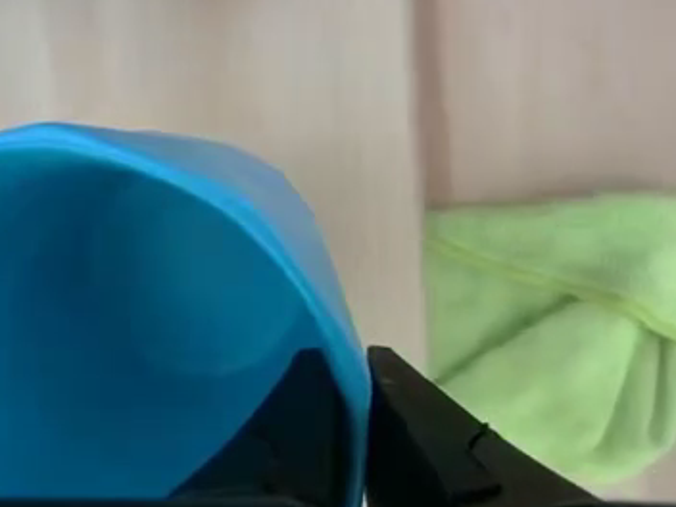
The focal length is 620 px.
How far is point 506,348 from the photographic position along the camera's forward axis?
0.341 m

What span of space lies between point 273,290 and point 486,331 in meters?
0.228

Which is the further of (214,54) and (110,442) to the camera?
(214,54)

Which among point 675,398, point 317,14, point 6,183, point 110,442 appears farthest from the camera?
point 675,398

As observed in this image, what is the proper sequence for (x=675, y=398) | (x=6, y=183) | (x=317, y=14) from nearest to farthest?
(x=6, y=183) → (x=317, y=14) → (x=675, y=398)

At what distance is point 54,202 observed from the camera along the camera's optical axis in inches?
5.07

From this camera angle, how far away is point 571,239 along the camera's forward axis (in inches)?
12.43

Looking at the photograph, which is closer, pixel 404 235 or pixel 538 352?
pixel 404 235

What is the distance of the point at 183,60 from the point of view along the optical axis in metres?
0.219

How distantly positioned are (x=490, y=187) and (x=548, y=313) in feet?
0.241

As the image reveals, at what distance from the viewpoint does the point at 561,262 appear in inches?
12.51

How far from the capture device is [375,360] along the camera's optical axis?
0.100 meters

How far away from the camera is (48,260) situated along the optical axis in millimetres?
134

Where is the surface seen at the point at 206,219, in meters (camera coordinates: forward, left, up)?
(0.144, 0.031, 0.008)

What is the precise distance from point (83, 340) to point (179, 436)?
0.032m

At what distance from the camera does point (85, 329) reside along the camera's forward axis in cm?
14.3

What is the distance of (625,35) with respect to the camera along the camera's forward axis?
0.319m

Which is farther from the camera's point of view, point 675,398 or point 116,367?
point 675,398

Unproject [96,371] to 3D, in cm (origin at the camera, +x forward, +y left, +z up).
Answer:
(14.1, 5.7, -2.8)

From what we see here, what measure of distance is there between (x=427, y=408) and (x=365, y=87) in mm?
147

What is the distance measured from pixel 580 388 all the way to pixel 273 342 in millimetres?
231

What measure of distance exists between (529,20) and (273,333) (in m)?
0.253

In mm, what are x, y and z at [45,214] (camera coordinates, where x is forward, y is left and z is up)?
(128, 63, 8)
